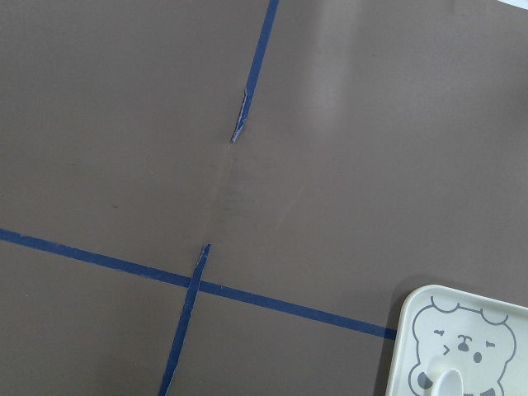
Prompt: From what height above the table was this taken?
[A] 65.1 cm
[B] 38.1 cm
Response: B

